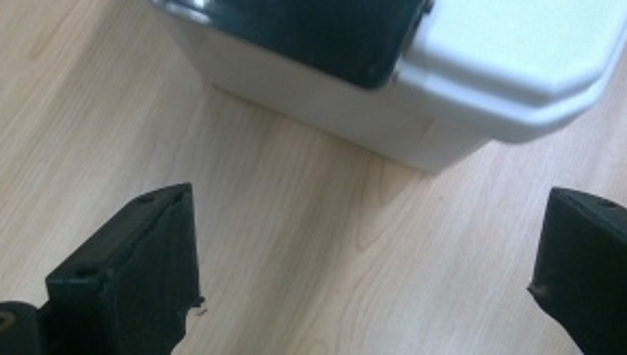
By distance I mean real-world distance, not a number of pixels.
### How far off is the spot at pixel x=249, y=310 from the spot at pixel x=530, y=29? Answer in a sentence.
The estimated distance from the spot at pixel x=249, y=310 to the spot at pixel x=530, y=29 is 19.3 cm.

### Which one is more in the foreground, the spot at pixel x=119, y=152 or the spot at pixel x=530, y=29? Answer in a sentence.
Between the spot at pixel x=119, y=152 and the spot at pixel x=530, y=29, the one closer to the camera is the spot at pixel x=530, y=29.

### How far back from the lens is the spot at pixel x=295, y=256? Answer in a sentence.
From the lens, the spot at pixel x=295, y=256 is about 25.8 cm away.

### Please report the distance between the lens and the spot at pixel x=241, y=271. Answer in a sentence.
The spot at pixel x=241, y=271 appears at a camera distance of 25.7 cm.

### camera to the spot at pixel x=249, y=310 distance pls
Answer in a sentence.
As far as I can tell, the spot at pixel x=249, y=310 is 25.3 cm from the camera.

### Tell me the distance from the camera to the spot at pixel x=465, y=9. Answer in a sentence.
From where the picture was taken, the spot at pixel x=465, y=9 is about 12.7 cm away.

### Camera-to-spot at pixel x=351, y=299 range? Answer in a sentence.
Along the camera's viewing axis, the spot at pixel x=351, y=299 is 25.2 cm out.

